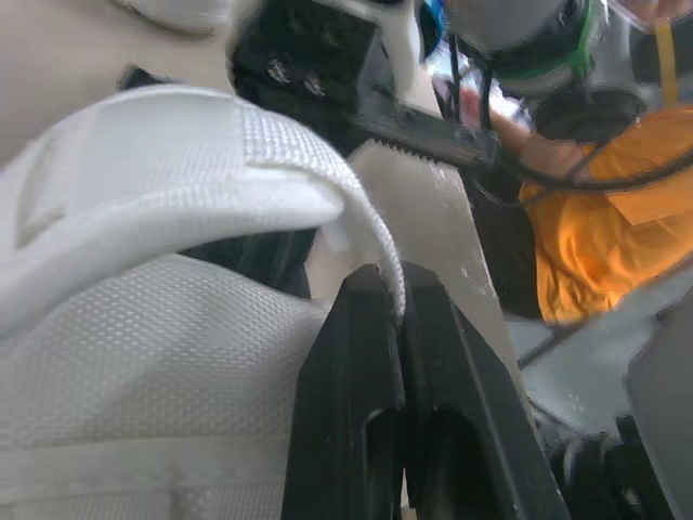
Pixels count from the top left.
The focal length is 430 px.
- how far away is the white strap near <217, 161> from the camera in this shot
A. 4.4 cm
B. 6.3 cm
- B
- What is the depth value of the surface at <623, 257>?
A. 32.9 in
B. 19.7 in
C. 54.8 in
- A
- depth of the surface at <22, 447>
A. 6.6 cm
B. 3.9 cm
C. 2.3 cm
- A
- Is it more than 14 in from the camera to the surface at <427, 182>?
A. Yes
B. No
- B
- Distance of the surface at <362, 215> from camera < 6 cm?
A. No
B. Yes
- A
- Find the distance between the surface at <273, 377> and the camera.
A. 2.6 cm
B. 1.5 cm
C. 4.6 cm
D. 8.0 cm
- D
